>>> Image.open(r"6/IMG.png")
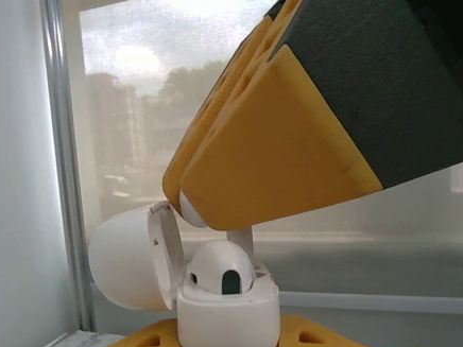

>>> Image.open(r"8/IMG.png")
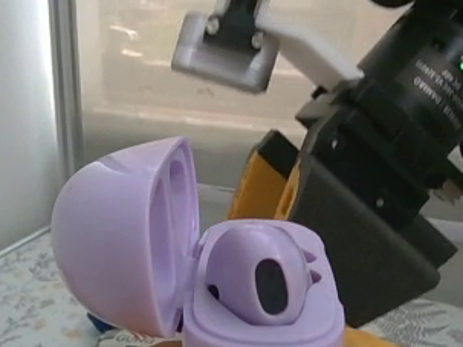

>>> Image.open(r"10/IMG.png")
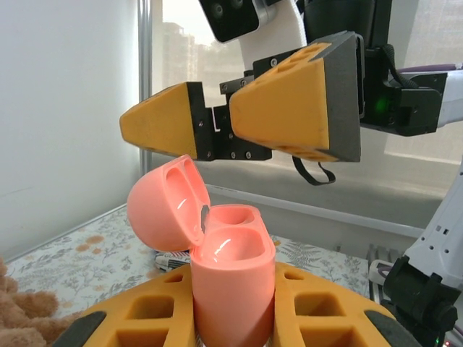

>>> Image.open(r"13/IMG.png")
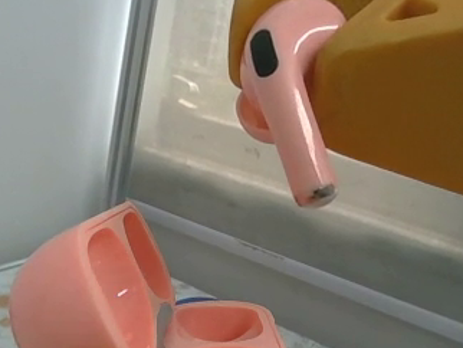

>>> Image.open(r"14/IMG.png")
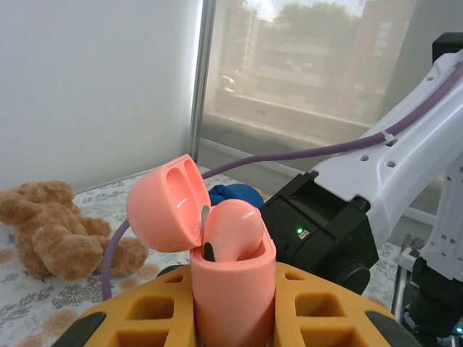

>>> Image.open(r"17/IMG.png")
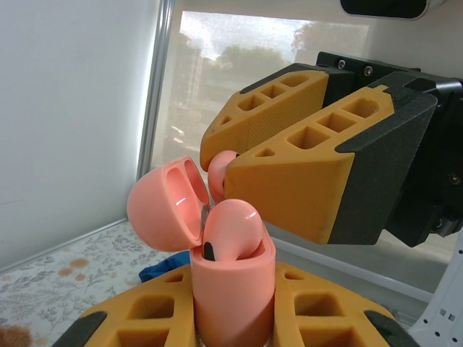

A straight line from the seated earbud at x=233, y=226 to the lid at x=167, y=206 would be 0.016 m long.
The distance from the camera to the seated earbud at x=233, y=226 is 0.067 m.
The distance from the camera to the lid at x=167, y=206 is 0.065 m.
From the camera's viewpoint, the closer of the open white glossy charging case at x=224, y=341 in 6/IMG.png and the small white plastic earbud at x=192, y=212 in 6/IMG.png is the open white glossy charging case.
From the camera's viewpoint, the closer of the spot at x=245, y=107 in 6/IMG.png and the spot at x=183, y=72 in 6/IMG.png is the spot at x=245, y=107 in 6/IMG.png.
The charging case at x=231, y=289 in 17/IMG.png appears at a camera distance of 0.062 m.
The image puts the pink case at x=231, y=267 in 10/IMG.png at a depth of 0.061 m.
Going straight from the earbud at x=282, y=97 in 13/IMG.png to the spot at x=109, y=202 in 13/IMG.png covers 0.963 m.
